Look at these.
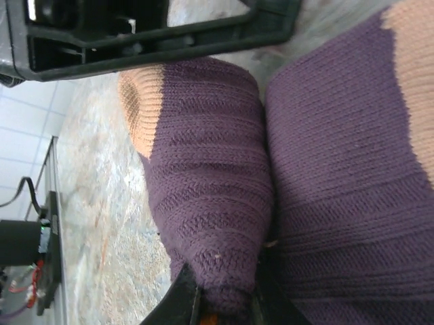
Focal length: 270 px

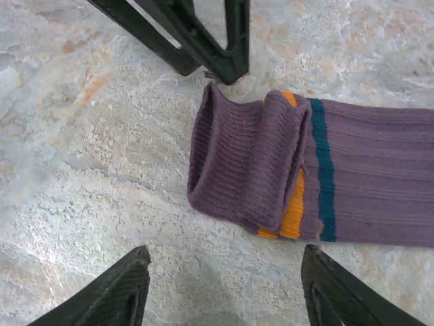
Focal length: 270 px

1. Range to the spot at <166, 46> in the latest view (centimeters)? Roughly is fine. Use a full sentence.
Looking through the camera, the spot at <166, 46> in the latest view is about 15 cm away.
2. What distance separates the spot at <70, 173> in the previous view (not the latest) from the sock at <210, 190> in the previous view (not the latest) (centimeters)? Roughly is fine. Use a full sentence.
From the spot at <70, 173> in the previous view (not the latest) to the sock at <210, 190> in the previous view (not the latest) it is 40 cm.
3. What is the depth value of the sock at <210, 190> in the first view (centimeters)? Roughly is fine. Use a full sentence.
In camera coordinates, the sock at <210, 190> in the first view has a depth of 8 cm.
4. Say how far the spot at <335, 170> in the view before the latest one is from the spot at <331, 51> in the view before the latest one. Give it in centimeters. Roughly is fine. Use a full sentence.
Measured point to point, the spot at <335, 170> in the view before the latest one and the spot at <331, 51> in the view before the latest one are 4 cm apart.
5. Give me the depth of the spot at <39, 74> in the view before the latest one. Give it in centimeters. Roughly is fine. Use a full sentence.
The estimated depth of the spot at <39, 74> in the view before the latest one from the camera is 8 cm.
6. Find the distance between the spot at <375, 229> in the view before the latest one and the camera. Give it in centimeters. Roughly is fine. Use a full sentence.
The image puts the spot at <375, 229> in the view before the latest one at a depth of 7 cm.
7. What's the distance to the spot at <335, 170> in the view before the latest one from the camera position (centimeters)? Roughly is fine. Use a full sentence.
The depth of the spot at <335, 170> in the view before the latest one is 8 cm.
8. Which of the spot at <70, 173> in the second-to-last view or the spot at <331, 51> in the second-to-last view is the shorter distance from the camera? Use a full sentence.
Of the spot at <331, 51> in the second-to-last view and the spot at <70, 173> in the second-to-last view, the one nearer the lens is the spot at <331, 51> in the second-to-last view.
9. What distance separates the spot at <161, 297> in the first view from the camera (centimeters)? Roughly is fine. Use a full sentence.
The spot at <161, 297> in the first view has a depth from the camera of 15 cm.
